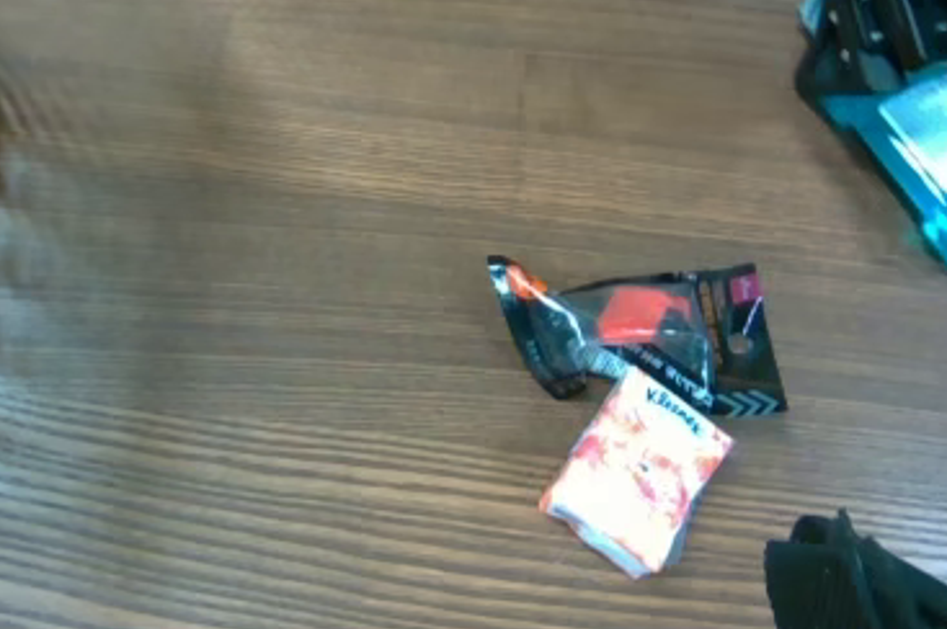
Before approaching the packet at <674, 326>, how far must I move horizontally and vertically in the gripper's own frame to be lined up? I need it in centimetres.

14.3 centimetres to the right, 12.0 centimetres down

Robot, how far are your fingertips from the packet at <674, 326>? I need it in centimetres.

32.2 centimetres

